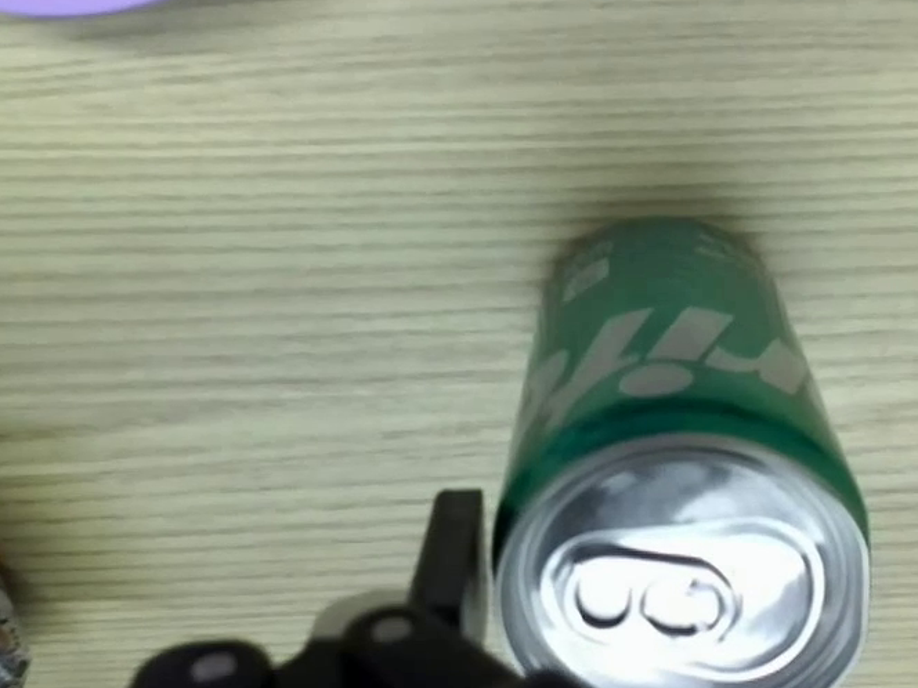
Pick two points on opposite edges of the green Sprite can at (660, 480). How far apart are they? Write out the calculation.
Physical size ≈ 5.0 cm
Edge pixels: (503, 490), (848, 470)
Size in pixels = √((848 − 503)² + (490 − 470)²) = 346 px
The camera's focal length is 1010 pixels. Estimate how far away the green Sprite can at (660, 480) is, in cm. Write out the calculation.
Depth = focal length × physical size ÷ size in pixels = 1010 × 5.0 ÷ 346 = 14.6 cm
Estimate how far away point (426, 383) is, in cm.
24.4
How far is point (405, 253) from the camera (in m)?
0.230
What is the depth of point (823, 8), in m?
0.205
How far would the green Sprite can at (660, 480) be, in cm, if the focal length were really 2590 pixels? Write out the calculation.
Depth = focal length × physical size ÷ size in pixels = 2590 × 5.0 ÷ 346 = 37.4 cm
